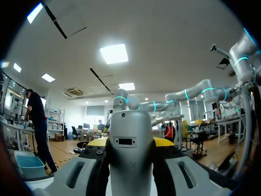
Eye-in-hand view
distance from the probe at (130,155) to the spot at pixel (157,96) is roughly 15ft
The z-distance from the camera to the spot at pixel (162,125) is 15ft.
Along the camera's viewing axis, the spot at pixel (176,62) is 7ft out.
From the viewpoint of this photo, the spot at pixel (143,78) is 10ft away.
